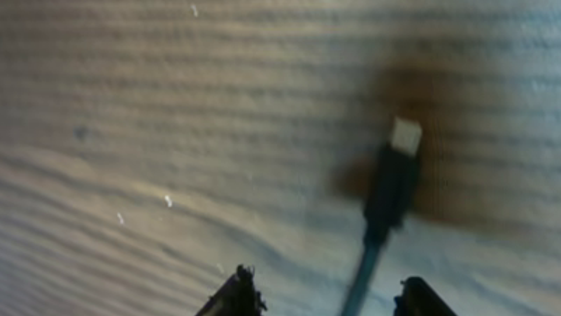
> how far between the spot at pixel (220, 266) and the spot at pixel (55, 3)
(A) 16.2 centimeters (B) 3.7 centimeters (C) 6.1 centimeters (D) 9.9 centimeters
D
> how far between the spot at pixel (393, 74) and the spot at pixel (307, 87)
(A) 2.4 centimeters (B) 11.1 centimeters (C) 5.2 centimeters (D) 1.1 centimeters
A
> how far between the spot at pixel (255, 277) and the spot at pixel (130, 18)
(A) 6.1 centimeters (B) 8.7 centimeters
B
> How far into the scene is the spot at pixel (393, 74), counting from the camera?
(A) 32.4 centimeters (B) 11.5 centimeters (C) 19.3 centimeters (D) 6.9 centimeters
B
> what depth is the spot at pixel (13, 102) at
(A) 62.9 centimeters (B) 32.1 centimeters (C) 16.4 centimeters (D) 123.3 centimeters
C
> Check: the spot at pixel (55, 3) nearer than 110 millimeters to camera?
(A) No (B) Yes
A
